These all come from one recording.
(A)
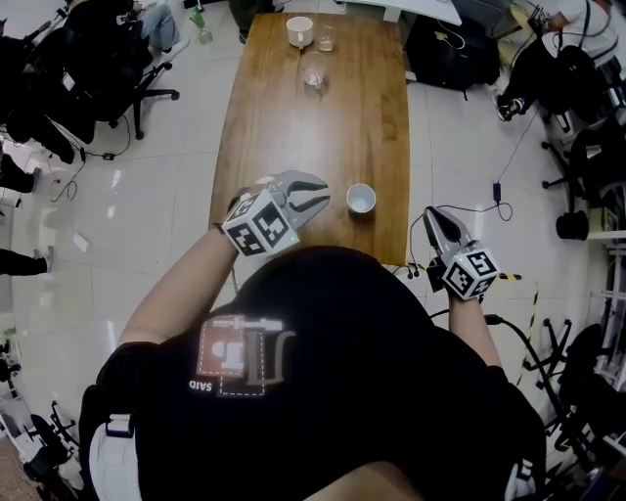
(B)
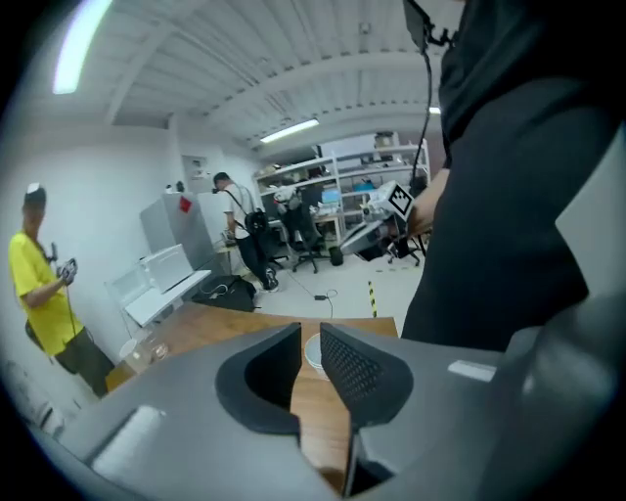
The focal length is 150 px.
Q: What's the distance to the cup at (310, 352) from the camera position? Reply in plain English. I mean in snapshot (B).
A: 0.25 metres from the camera.
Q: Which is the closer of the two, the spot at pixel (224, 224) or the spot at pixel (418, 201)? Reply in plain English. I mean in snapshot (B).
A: The spot at pixel (418, 201) is the nearer one.
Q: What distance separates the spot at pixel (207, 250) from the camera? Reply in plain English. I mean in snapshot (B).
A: The depth is 1.54 metres.
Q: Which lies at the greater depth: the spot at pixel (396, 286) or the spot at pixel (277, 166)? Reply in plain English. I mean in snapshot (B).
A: The spot at pixel (277, 166) is further.
